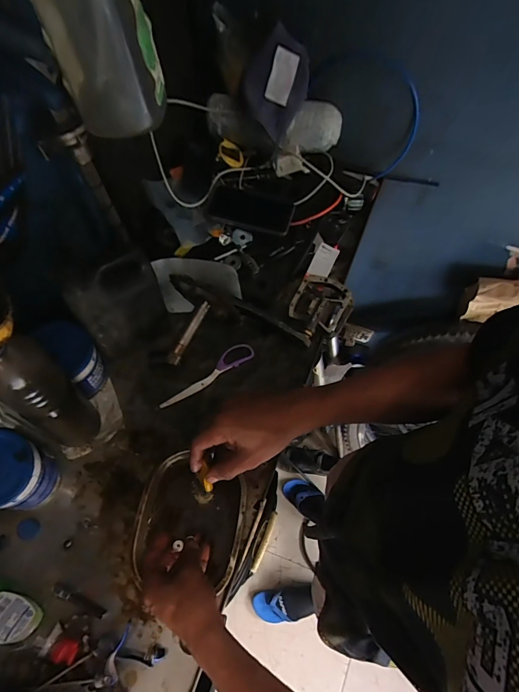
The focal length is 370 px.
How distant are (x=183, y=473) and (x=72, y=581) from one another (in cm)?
22.0

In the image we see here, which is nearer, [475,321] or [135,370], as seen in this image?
[135,370]

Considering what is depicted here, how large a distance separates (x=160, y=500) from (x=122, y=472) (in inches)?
3.70

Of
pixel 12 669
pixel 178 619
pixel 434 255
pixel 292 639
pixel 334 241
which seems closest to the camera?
pixel 178 619

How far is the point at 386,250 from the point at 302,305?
0.394 m

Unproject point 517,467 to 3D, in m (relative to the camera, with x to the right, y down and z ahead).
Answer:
(0.164, 0.080, 0.225)

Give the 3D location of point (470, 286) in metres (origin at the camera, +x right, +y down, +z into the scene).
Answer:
(0.513, -0.126, 0.945)

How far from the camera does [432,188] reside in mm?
835

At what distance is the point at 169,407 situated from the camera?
611 mm

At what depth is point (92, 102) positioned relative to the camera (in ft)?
0.888

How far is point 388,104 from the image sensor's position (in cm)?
71.7

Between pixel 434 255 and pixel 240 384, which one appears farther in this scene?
pixel 434 255

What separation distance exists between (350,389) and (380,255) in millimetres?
674

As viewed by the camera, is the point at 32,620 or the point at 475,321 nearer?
the point at 32,620

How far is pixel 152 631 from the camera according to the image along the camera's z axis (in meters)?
0.444

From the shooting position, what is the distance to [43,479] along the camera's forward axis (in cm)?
50.3

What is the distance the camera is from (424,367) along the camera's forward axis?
1.378ft

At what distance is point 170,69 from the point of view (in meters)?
0.810

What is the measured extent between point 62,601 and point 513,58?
3.386 feet

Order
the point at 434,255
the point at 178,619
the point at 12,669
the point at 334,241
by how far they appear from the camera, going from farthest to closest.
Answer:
1. the point at 434,255
2. the point at 334,241
3. the point at 12,669
4. the point at 178,619

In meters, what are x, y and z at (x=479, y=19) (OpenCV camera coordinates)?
(0.358, -0.514, 0.717)

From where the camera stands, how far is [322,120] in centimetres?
75.0
